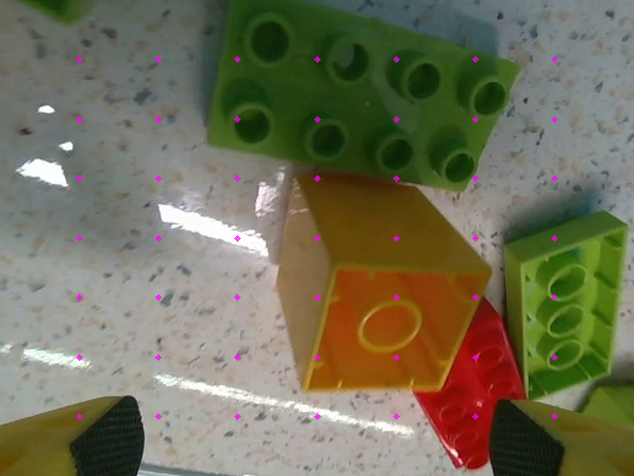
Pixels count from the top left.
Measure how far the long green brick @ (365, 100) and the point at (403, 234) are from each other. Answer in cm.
2.9 centimeters
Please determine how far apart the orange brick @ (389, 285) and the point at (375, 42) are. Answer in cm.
4.7 centimeters
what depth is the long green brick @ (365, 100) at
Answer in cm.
10.0 centimeters
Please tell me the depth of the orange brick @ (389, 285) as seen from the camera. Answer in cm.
9.0 centimeters
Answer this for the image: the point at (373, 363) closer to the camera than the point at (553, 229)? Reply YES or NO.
YES
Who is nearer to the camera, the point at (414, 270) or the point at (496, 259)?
the point at (414, 270)
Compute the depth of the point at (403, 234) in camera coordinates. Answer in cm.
9.4 centimeters
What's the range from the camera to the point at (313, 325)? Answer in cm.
8.9 centimeters
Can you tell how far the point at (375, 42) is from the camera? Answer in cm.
9.4 centimeters
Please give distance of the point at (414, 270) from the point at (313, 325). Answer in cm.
2.1 centimeters
